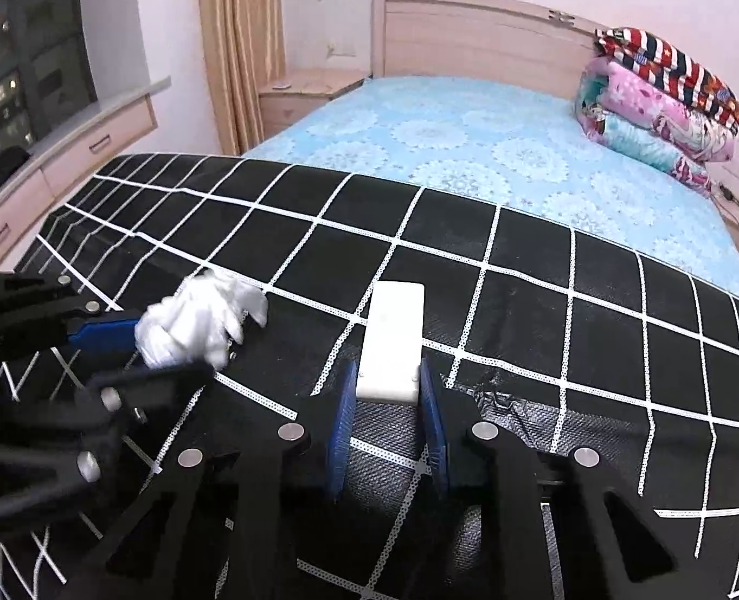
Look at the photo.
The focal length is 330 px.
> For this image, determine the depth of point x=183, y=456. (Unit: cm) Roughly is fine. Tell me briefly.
Its depth is about 7 cm.
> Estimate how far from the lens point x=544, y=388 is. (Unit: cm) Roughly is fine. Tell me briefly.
I'd estimate 12 cm.
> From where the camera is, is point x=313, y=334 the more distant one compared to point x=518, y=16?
nope
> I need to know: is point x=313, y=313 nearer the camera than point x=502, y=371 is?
nope
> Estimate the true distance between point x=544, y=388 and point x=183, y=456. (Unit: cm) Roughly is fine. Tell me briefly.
About 13 cm apart.
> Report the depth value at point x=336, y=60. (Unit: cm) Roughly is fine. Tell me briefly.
Its depth is about 153 cm.
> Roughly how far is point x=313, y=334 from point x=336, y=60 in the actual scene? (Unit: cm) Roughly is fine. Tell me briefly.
Close to 196 cm.
